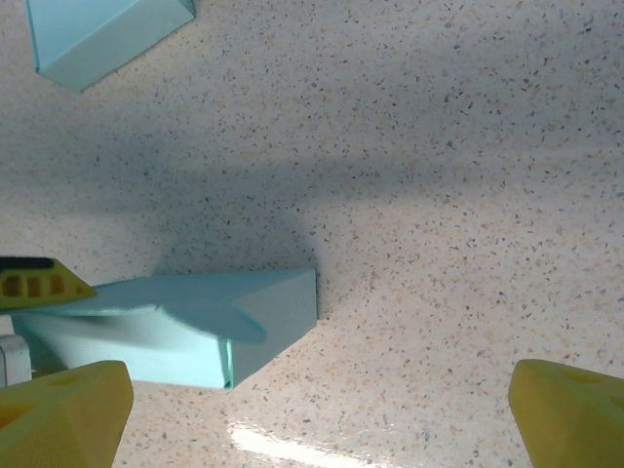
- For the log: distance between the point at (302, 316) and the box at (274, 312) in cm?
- About 4.1 cm.
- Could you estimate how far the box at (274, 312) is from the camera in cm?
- About 20.6 cm.
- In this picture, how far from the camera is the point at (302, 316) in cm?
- About 24.3 cm.
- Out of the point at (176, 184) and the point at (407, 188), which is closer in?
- The point at (407, 188).
